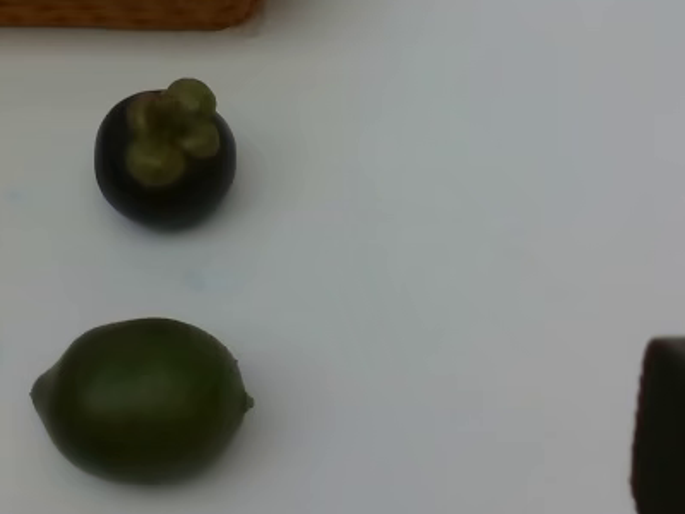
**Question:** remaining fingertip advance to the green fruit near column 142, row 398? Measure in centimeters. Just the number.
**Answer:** 19.9

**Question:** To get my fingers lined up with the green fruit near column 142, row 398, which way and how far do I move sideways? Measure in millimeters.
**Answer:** 23 to the left

